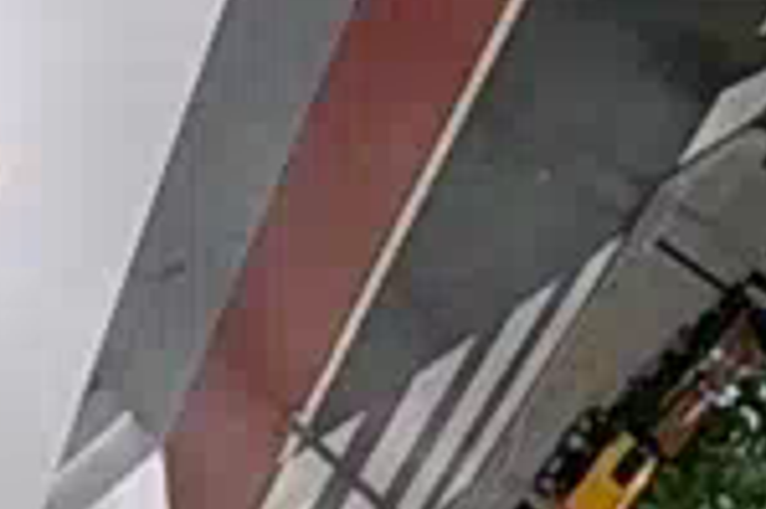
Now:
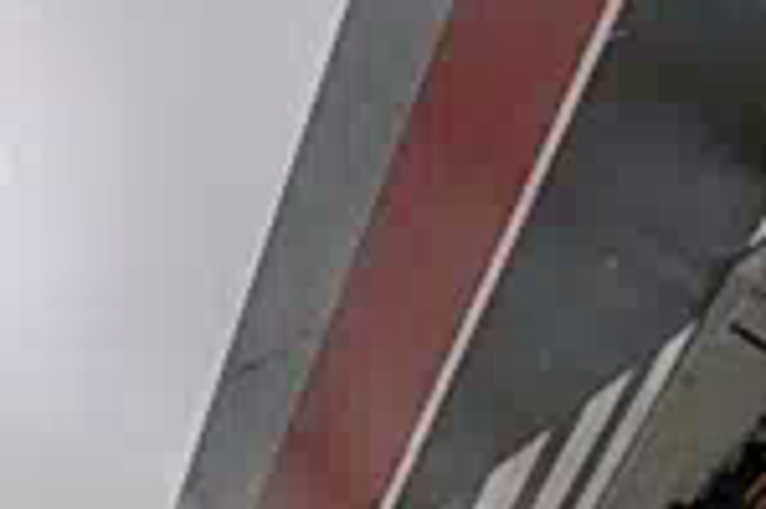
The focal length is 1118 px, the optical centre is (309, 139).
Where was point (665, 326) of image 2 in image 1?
[592, 240]
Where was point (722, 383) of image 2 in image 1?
[644, 295]
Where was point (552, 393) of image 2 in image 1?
[478, 302]
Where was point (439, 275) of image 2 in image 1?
[370, 184]
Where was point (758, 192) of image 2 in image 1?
[690, 112]
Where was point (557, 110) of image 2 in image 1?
[495, 24]
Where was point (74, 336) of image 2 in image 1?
out of view
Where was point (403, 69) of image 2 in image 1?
out of view
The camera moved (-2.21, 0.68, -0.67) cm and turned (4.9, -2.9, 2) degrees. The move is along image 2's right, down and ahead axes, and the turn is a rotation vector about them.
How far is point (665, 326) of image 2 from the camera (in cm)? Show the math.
In image 1: (592, 240)
Lens distortion: small
Corrected for the turn = (592, 240) rotated by (-4.9, 2.9, -2) degrees = (662, 328)
Shift in x = 662 - 665 = -3 px, too small to triangulate
Depth ~ 587.9 cm
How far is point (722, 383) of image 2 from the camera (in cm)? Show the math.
In image 1: (644, 295)
Lens distortion: small
Corrected for the turn = (644, 295) rotated by (-4.9, 2.9, -2) degrees = (720, 384)
Shift in x = 720 - 722 = -2 px, too small to triangulate
Depth ~ 798.0 cm
